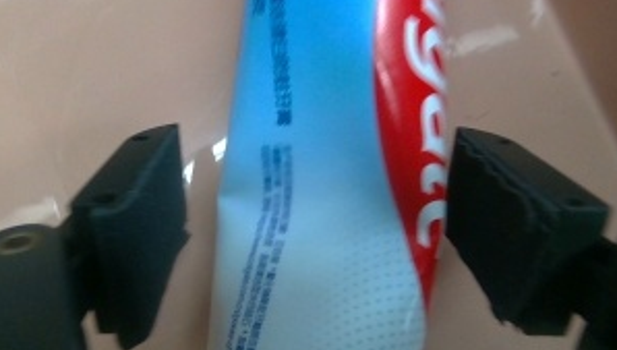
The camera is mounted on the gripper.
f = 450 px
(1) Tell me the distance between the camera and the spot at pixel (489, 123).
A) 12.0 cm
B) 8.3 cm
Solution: A) 12.0 cm
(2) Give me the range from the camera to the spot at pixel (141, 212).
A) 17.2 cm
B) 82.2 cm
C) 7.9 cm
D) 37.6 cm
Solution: C) 7.9 cm
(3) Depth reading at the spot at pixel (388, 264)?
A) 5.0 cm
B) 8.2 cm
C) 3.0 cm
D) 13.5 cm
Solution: B) 8.2 cm
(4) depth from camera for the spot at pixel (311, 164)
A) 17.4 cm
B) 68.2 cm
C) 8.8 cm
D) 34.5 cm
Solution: C) 8.8 cm
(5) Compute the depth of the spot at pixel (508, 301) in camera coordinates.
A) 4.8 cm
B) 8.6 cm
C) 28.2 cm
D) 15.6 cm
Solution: B) 8.6 cm
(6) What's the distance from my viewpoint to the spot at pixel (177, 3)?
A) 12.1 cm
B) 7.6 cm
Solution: A) 12.1 cm
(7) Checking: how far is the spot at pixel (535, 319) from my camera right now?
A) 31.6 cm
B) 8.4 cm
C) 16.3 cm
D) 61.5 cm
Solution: B) 8.4 cm
